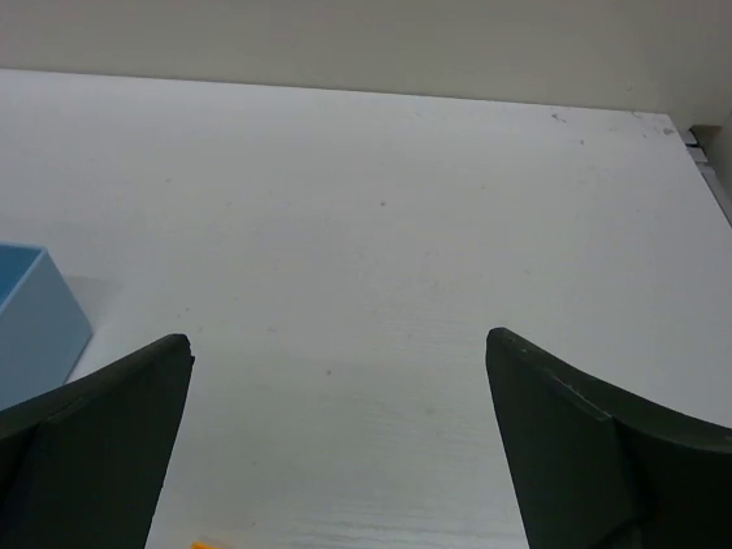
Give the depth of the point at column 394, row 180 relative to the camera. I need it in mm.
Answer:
413 mm
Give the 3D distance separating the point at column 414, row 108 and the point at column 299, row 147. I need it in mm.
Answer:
122 mm
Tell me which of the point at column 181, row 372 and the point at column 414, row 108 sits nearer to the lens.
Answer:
the point at column 181, row 372
